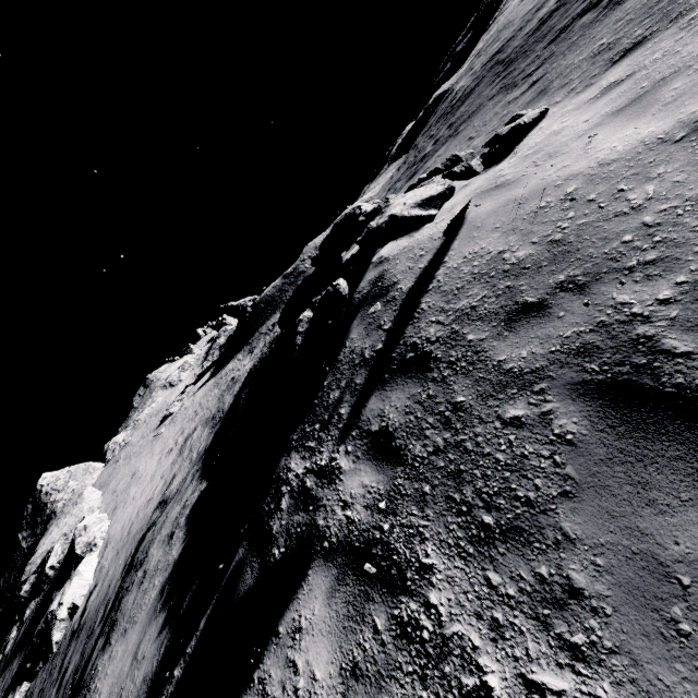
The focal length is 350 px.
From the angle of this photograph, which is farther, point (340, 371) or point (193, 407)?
point (193, 407)

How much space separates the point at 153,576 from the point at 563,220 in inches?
397

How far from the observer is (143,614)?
6699 millimetres

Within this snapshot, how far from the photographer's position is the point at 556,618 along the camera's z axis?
2.01 meters

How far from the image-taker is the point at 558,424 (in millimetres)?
2576

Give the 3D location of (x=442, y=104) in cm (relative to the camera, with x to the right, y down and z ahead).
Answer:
(645, -1693, 2412)

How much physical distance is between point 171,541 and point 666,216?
1048cm

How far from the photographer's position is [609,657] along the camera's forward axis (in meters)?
1.78

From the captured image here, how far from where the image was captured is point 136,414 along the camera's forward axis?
169ft

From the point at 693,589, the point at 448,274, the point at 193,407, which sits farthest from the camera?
the point at 193,407

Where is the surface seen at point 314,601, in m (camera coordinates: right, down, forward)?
(-0.31, 2.28, 3.15)

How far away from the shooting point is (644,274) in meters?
2.69

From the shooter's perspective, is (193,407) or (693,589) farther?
(193,407)

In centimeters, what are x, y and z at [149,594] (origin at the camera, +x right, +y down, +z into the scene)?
(-407, 503, 714)

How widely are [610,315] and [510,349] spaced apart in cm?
80

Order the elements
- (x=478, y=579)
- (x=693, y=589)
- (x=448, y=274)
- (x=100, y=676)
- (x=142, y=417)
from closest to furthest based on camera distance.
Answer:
(x=693, y=589) → (x=478, y=579) → (x=448, y=274) → (x=100, y=676) → (x=142, y=417)

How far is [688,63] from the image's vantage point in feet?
12.2

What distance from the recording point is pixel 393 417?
4.00 metres

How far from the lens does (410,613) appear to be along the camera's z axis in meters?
2.55

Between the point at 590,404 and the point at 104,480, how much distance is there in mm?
46865

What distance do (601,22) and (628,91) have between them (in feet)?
14.1

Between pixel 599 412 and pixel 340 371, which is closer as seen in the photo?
pixel 599 412

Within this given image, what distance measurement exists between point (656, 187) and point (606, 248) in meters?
0.65
